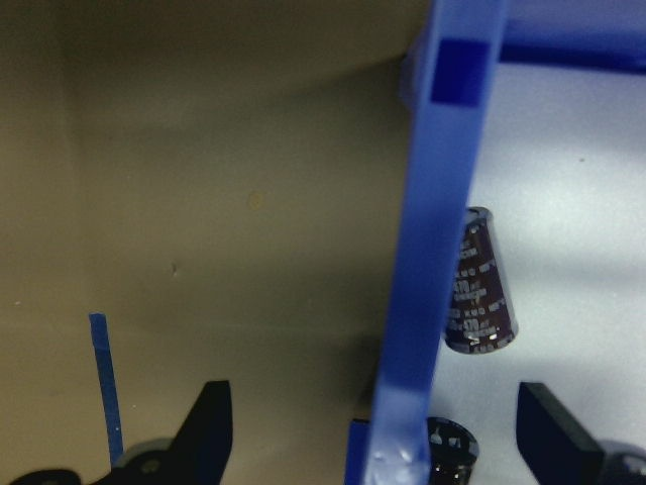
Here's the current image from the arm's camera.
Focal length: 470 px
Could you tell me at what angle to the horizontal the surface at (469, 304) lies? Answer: Approximately 8 degrees
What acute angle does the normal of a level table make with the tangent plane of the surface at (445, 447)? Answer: Approximately 21 degrees
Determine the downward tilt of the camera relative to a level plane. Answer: Approximately 71 degrees
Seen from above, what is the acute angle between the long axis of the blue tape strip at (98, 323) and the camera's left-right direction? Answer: Approximately 89 degrees
